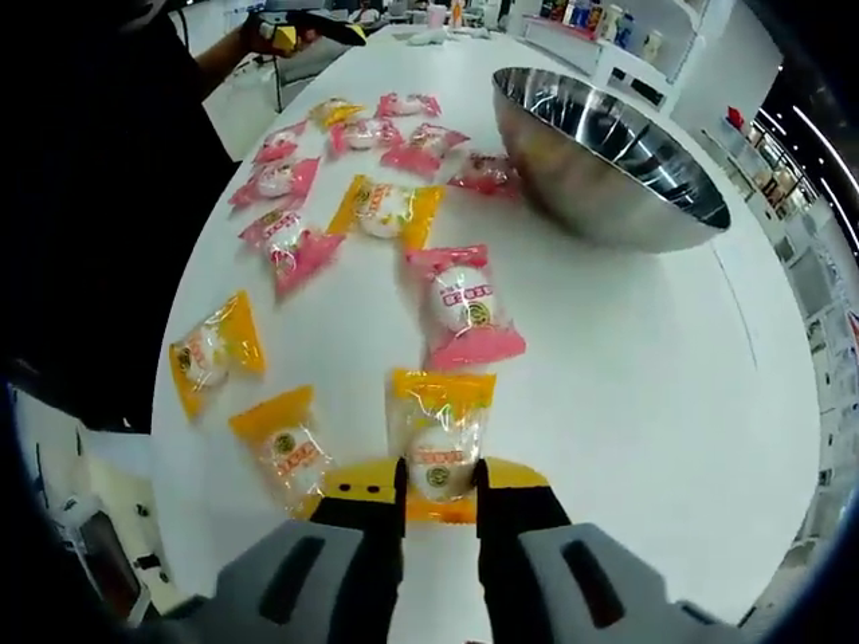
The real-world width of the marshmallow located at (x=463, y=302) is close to 3.2 cm.
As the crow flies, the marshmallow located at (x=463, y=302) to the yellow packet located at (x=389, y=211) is 7.4 cm.
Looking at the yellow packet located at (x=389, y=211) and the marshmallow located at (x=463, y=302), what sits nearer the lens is the marshmallow.
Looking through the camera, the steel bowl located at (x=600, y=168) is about 9.9 cm away.
